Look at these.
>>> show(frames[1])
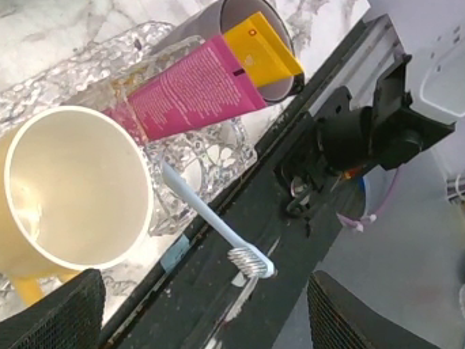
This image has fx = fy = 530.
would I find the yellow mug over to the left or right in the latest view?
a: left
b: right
a
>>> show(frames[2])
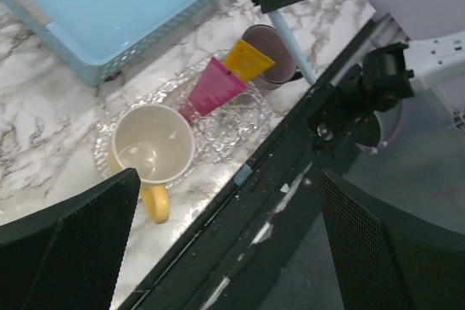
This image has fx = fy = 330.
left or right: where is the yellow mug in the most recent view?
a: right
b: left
b
